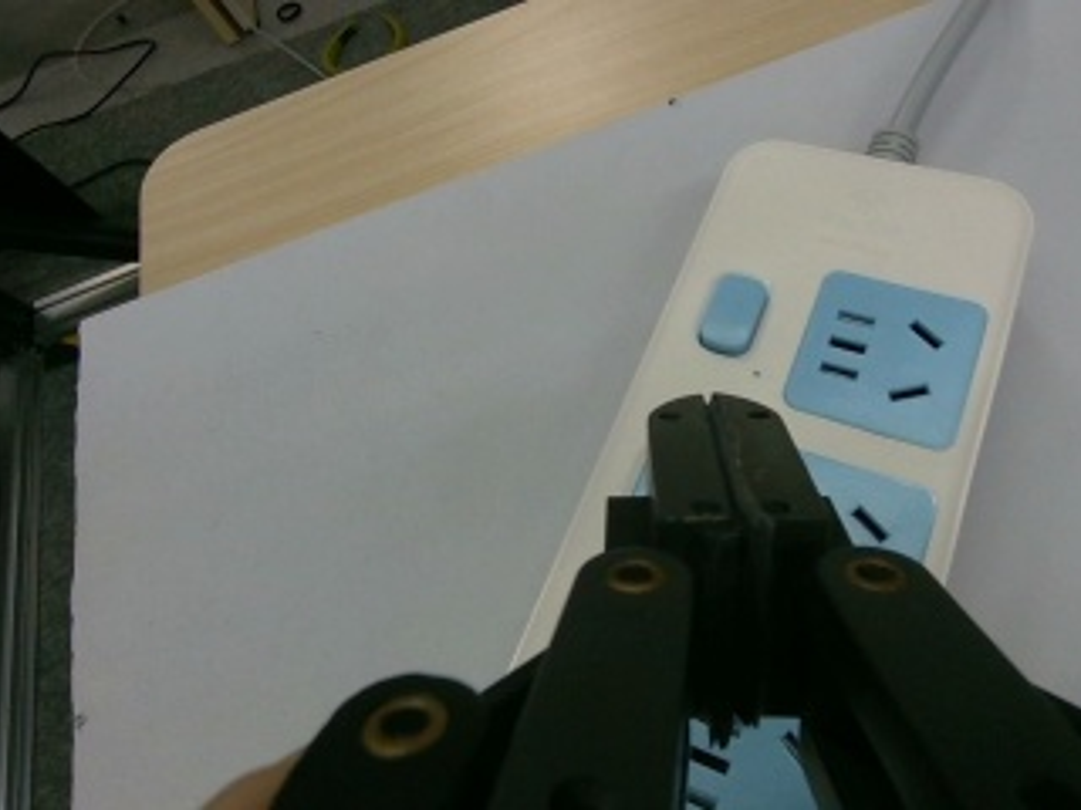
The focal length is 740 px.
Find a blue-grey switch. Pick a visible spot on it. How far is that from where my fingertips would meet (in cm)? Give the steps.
Where the fingertips would meet: at (711, 454), depth: about 11.4 cm
Blue-grey switch: at (734, 315), depth: about 15.7 cm
Ahead = object depth - fingertip depth = 15.7 - 11.4 = 4.3 cm
Right of the fingertips: about 0.9 cm
Down from the fingertips: about -2.7 cm
Total distance = sqrt(ahead^2 + right^2 + down^2) = sqrt(4.3^2 + 0.9^2 + (-2.7)^2) = 5.2 cm
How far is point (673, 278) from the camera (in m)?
0.20
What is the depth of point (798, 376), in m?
0.15
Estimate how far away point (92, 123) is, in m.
1.40
